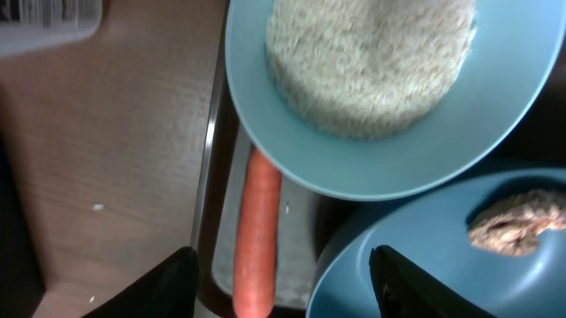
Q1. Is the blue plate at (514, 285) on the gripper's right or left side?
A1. Right

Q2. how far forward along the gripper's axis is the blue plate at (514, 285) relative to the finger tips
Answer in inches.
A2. Approximately 3.3 inches

